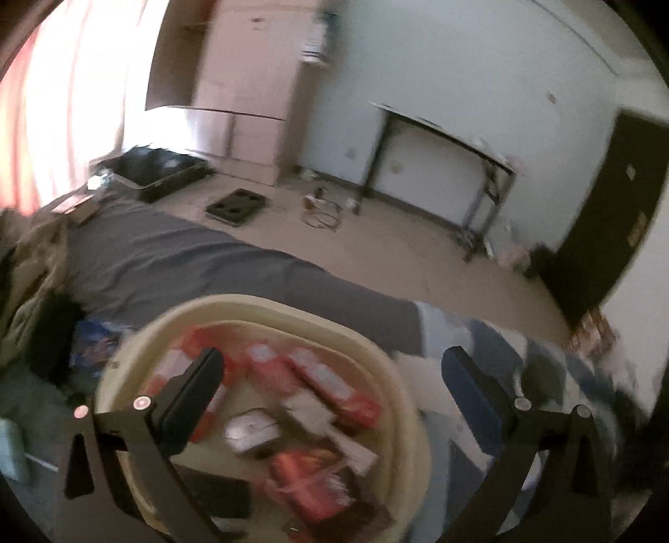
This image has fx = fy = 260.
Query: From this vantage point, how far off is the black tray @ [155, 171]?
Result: ~1.061m
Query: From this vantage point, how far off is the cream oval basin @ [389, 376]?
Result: ~0.207m
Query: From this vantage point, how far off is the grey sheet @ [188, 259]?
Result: ~0.262m
